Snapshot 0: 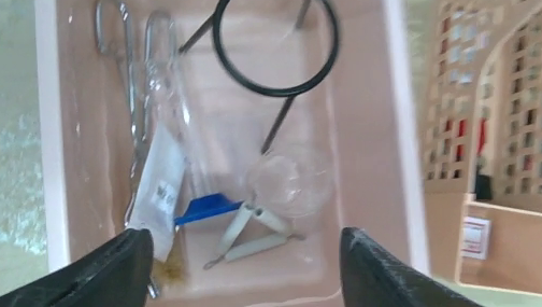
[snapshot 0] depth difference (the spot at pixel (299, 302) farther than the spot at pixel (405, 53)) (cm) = 8.2
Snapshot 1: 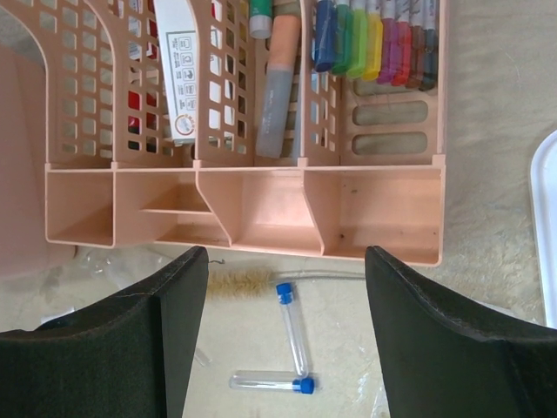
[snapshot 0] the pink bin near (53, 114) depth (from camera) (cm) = 24.5
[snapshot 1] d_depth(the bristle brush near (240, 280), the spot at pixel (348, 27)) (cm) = 11.8
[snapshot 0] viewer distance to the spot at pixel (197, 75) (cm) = 40.3
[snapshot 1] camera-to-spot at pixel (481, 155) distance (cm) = 27.2
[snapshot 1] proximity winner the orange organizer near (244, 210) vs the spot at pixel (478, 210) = spot at pixel (478, 210)
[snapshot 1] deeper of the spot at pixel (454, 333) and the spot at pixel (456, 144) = spot at pixel (456, 144)
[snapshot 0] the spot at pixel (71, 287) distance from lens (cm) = 9.2
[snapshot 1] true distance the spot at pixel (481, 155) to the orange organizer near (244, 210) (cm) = 18.9
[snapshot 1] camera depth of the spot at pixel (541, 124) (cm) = 25.6
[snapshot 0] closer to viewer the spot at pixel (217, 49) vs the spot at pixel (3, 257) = spot at pixel (217, 49)
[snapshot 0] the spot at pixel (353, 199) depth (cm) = 35.4
